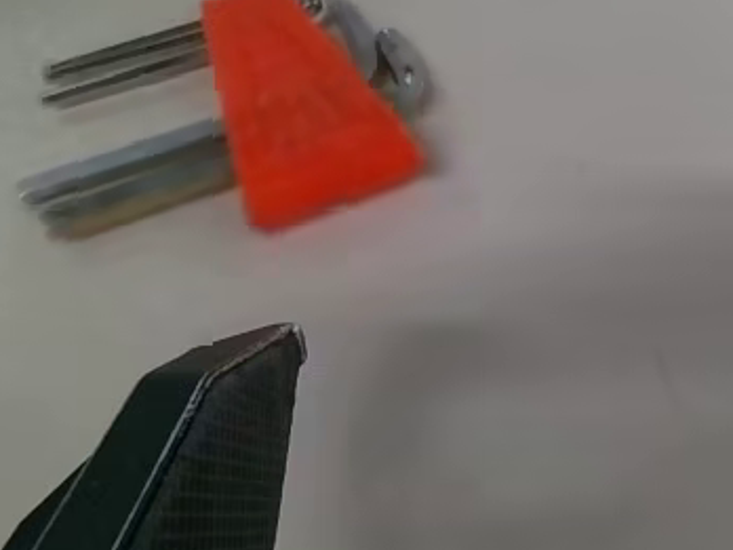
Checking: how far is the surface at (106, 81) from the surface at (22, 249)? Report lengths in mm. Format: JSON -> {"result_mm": 32}
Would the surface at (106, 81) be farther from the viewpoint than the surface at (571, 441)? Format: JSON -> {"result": true}
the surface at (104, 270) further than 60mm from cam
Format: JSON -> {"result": true}
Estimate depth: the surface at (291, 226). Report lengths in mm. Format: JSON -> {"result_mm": 129}
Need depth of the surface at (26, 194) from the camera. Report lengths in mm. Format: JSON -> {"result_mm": 133}
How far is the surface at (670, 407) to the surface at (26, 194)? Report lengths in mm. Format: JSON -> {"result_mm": 100}
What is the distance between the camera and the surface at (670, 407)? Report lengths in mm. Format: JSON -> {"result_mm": 109}
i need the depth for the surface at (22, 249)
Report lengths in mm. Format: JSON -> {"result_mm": 129}
